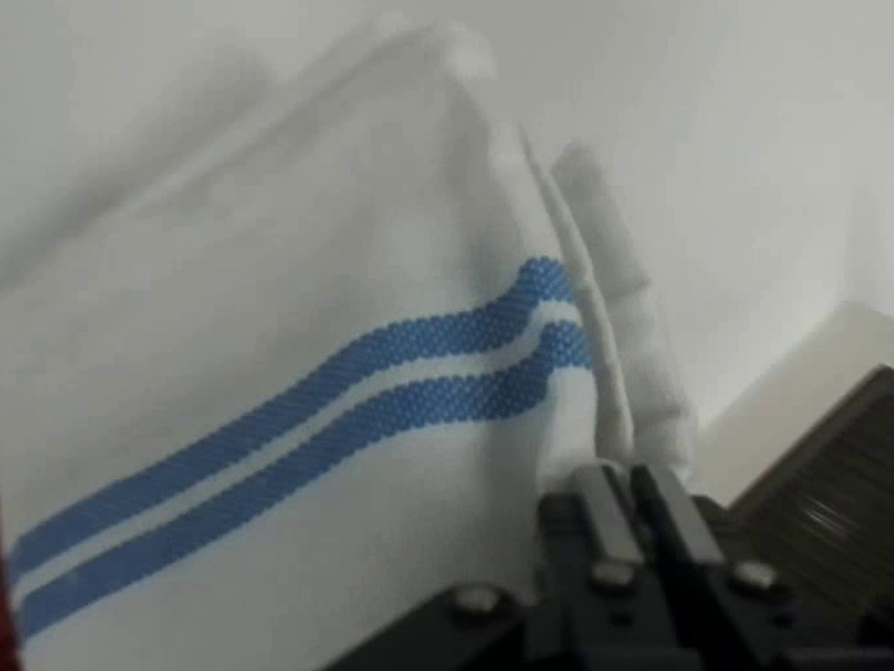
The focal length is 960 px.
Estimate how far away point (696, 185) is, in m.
0.444
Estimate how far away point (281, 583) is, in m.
0.175
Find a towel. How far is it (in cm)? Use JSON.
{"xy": [336, 343], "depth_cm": 18.1}
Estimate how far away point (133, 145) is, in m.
0.291
